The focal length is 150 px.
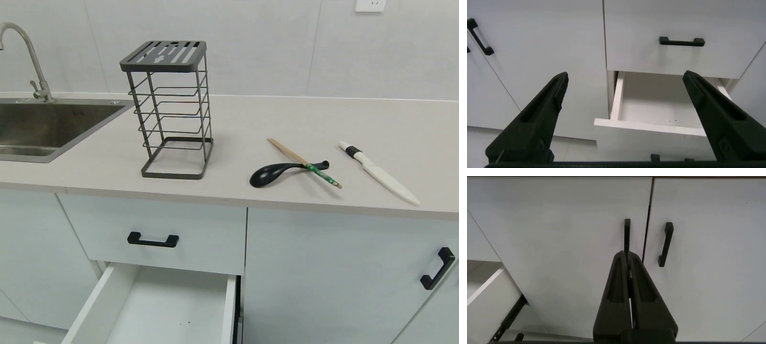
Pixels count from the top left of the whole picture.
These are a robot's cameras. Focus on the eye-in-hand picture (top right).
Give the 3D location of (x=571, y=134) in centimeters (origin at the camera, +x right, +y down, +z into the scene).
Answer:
(-20.3, 22.0, 68.8)

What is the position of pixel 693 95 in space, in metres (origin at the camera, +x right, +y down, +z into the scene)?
(0.058, 0.008, 0.114)

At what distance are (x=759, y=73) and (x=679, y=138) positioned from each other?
0.978 ft

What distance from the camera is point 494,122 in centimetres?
70.2

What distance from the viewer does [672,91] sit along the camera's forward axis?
1.997 feet

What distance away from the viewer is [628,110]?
54.6 centimetres

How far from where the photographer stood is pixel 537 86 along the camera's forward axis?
1.687ft

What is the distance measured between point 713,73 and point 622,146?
12.20 inches

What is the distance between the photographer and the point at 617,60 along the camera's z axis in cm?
41.5

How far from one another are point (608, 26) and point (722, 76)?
33.6cm

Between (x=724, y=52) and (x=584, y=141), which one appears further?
(x=584, y=141)

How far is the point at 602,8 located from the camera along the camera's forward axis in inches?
13.02

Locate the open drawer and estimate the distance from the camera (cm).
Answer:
(663, 107), 55.4 cm

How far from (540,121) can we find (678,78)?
0.65 m

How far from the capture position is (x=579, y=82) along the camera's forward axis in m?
0.48

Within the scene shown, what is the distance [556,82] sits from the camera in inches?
4.37

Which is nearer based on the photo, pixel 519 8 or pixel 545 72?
pixel 519 8

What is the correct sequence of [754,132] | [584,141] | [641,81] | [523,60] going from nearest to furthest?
[754,132]
[523,60]
[641,81]
[584,141]
